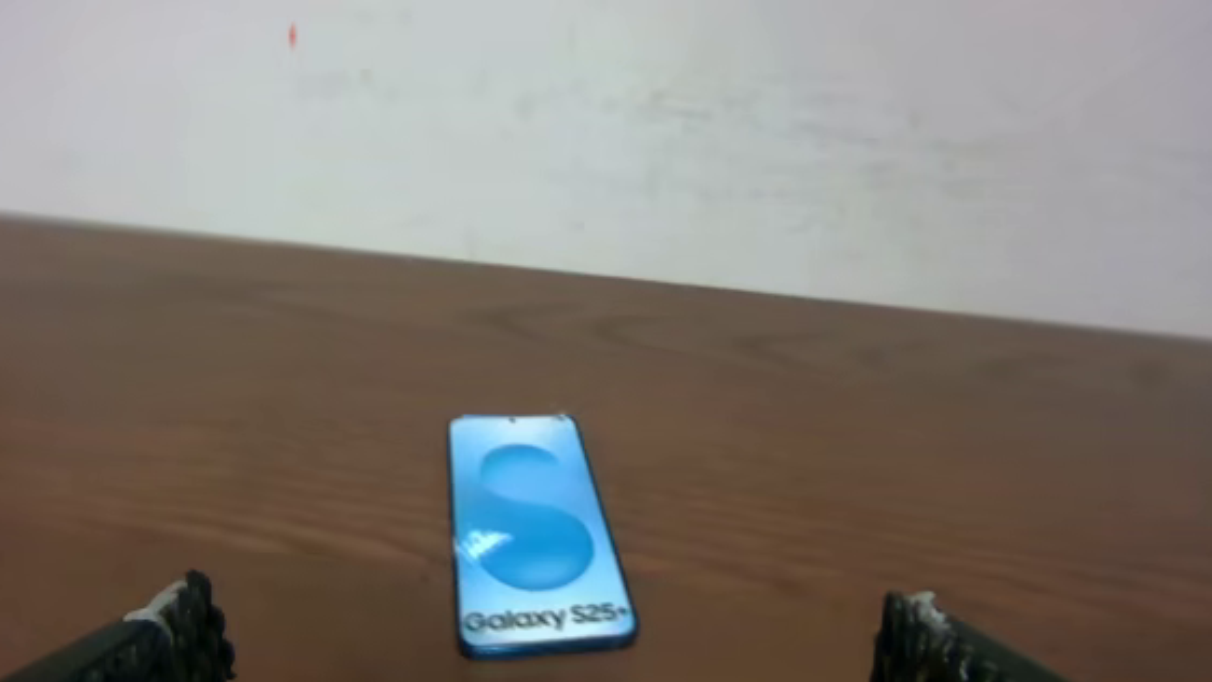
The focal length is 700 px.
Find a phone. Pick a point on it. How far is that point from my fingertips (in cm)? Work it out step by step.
Where the fingertips would meet: at (549, 638), depth ≈ 9.5 cm
Phone: at (542, 596), depth ≈ 29.8 cm
Ahead = object depth - fingertip depth = 29.8 - 9.5 = 20.3 cm
Right of the fingertips ≈ -0.5 cm
Down from the fingertips ≈ 5.4 cm
Distance = sqrt(ahead^2 + right^2 + down^2) = sqrt(20.3^2 + (-0.5)^2 + 5.4^2) = 21.0 cm
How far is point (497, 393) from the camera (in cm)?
44.3
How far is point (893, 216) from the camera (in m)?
0.59
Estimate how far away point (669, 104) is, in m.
0.54
